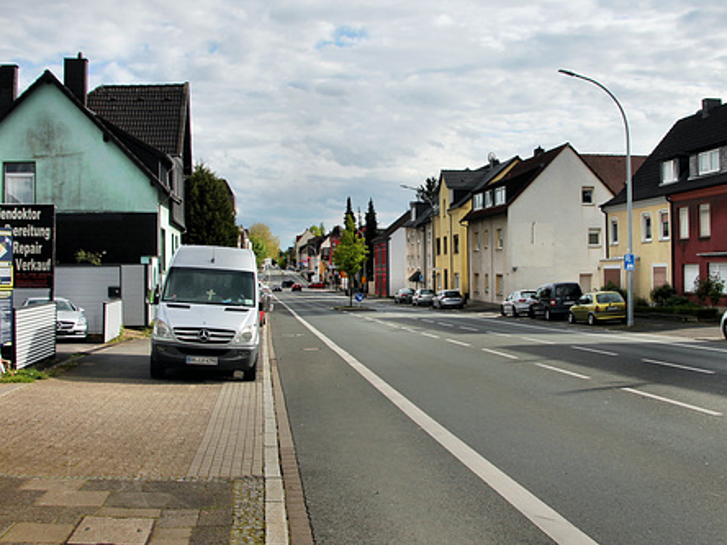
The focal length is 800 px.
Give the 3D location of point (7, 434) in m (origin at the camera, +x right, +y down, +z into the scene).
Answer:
(-3.72, 1.69, 8.74)

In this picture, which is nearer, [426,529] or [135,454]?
[426,529]

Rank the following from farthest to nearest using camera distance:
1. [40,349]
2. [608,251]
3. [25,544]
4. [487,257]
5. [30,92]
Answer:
1. [487,257]
2. [608,251]
3. [30,92]
4. [40,349]
5. [25,544]

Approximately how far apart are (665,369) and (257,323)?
25.6 ft

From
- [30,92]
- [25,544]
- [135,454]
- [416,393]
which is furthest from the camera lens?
[30,92]

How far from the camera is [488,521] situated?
579 cm

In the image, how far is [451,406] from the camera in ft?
36.3

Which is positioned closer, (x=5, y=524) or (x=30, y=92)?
(x=5, y=524)

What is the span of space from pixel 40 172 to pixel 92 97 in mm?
7734

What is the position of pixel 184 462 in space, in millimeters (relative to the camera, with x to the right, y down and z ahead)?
(-1631, 1735, 7527)

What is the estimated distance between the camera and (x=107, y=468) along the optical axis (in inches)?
282

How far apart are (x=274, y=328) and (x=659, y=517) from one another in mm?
28035

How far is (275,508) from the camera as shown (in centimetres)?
602

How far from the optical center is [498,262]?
57.5m

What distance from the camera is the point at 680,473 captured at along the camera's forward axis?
6953 mm

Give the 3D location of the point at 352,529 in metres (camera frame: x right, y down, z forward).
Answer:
(-0.07, 1.81, 5.74)

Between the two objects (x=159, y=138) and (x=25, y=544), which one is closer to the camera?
(x=25, y=544)

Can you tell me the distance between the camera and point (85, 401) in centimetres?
1124

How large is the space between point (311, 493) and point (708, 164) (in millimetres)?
35050

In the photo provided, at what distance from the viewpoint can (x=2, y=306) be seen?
1375cm

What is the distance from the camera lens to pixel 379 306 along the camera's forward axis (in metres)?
63.8

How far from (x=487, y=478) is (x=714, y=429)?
3.51 meters

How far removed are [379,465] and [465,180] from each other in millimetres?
65334
